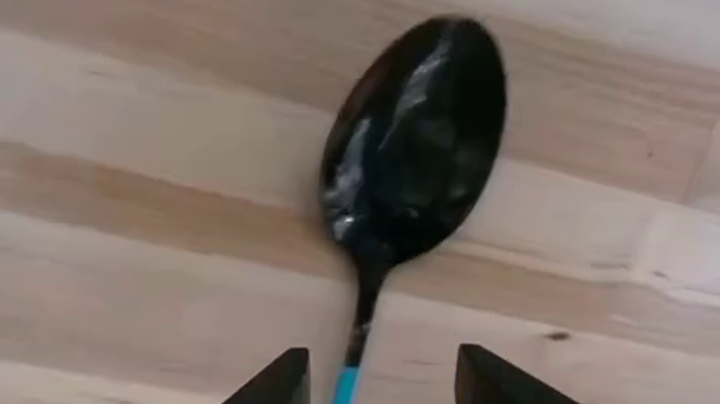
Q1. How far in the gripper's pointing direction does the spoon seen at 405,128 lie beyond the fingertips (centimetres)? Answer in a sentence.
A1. Ignoring sideways offset, the spoon seen at 405,128 is ahead of the fingertips along the tool axis by 2.9 cm.

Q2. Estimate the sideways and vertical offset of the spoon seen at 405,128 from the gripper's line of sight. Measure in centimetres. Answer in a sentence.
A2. The gripper is lined up with the spoon seen at 405,128 once it moves 0.7 cm to the right and 4.4 cm up.

